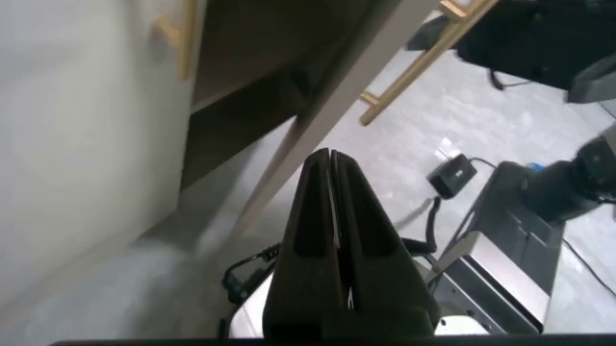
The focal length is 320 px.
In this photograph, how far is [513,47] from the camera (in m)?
0.242

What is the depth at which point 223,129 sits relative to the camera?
69.0 cm

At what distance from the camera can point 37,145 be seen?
0.236 metres

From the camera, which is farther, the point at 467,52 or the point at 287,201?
the point at 287,201

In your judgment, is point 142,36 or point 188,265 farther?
point 188,265

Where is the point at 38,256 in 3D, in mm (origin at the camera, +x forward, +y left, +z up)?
(381, 332, -97)

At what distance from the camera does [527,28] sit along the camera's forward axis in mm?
230

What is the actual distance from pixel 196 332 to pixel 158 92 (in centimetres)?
54.1

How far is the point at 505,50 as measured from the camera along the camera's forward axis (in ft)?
0.811

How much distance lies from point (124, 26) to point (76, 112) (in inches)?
3.21

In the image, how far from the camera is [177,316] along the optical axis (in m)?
0.639

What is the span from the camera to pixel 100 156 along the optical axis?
0.311m

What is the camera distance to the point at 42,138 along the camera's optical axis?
0.768ft

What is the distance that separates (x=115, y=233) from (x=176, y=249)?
0.180m

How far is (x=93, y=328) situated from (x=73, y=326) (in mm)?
32

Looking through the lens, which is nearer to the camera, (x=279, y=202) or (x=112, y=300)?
(x=112, y=300)

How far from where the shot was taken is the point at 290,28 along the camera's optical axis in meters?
0.511

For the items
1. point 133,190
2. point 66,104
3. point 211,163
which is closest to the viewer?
point 66,104

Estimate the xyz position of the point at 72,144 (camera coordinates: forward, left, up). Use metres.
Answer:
(0.265, 0.201, 0.028)

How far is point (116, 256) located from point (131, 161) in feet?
1.179

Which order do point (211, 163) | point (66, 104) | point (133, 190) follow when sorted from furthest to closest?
point (211, 163) → point (133, 190) → point (66, 104)

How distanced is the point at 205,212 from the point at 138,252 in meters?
0.162

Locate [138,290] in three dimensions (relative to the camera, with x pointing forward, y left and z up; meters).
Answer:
(0.624, 0.341, -0.227)
